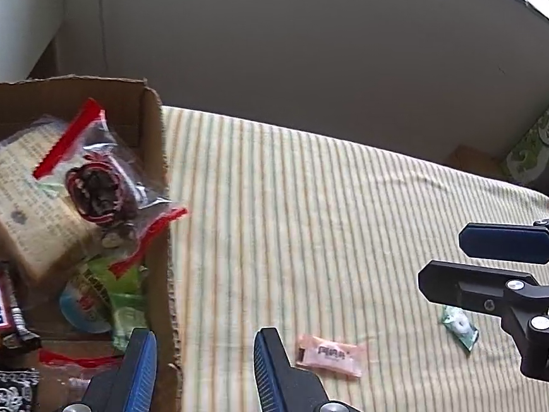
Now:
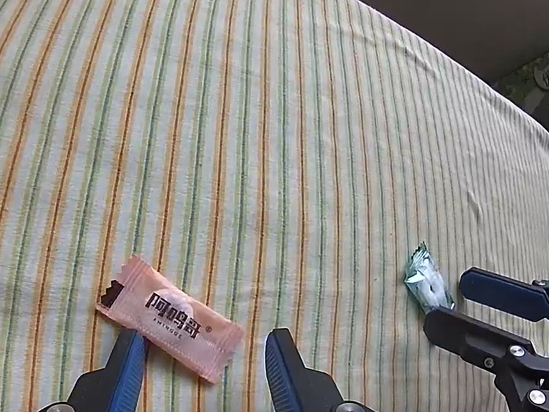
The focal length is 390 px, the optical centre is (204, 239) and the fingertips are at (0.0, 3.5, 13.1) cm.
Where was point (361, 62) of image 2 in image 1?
[397, 198]
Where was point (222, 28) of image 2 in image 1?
[322, 198]
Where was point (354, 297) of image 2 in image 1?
[416, 334]
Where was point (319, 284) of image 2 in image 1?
[396, 329]
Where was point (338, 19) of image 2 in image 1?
[381, 173]
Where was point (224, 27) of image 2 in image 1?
[323, 197]
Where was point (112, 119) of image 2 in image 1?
[284, 261]
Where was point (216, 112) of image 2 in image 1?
[330, 249]
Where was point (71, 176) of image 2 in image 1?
[272, 292]
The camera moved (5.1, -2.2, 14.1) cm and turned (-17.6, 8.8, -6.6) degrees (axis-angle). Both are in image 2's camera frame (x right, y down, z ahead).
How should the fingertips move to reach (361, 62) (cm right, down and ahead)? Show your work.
Same point in image 1: (397, 198)
Lens distortion: too large to triangulate
Depth by eye ~ 19.4 cm
Right of the camera ~ 8.9 cm
Down from the camera ~ -10.2 cm
Offset = (right, down, depth) - fingertips = (8.9, -10.2, 19.4) - (0.0, 3.5, 13.1) = (8.9, -13.7, 6.3) cm
Between the fingers? no
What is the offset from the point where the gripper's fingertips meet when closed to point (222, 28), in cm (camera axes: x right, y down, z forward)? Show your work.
Same point in image 1: (322, 198)
Lens distortion: too large to triangulate
Depth by eye ~ 16.3 cm
Right of the camera ~ 0.8 cm
Down from the camera ~ -9.8 cm
Offset = (right, down, depth) - fingertips = (0.8, -9.8, 16.3) - (0.0, 3.5, 13.1) = (0.8, -13.3, 3.2) cm
Between the fingers? no
